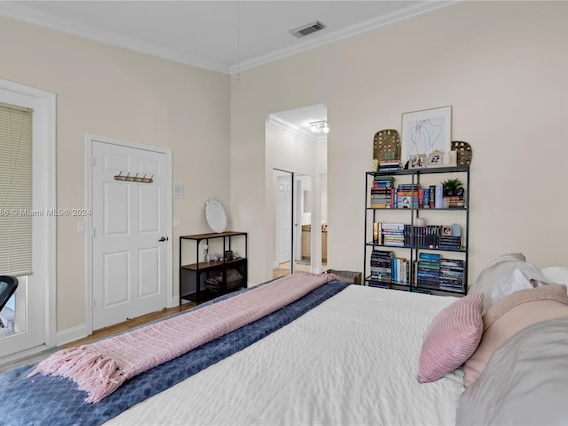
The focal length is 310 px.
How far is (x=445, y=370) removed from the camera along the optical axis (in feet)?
3.44

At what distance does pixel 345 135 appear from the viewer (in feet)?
12.0

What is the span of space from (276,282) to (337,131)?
2181 mm

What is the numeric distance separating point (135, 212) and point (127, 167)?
0.50 m

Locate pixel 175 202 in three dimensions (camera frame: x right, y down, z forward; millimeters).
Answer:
(-1357, -132, 3876)

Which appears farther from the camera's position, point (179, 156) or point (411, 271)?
point (179, 156)

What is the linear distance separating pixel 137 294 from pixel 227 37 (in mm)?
3139

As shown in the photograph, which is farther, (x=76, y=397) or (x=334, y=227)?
(x=334, y=227)

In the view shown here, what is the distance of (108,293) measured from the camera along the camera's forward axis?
328 cm

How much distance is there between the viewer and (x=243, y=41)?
3.73 meters

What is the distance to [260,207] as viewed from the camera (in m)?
4.38

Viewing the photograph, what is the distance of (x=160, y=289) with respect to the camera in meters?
3.77

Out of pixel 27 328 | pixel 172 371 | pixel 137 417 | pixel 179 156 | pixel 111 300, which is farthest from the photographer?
pixel 179 156

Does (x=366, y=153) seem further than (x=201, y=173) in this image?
No

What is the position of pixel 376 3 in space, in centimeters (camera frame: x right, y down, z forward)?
(92, -208, 308)

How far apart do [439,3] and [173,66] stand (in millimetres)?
3013

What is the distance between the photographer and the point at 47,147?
282cm

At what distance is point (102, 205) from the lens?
3209mm

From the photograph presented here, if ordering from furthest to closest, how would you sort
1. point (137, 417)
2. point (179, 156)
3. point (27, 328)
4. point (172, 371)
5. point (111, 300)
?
point (179, 156)
point (111, 300)
point (27, 328)
point (172, 371)
point (137, 417)

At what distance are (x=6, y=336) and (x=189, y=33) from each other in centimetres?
343

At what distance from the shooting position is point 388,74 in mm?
3382

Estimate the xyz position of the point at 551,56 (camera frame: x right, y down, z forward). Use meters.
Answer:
(2.28, -1.33, 2.65)

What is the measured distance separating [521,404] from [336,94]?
3608 millimetres
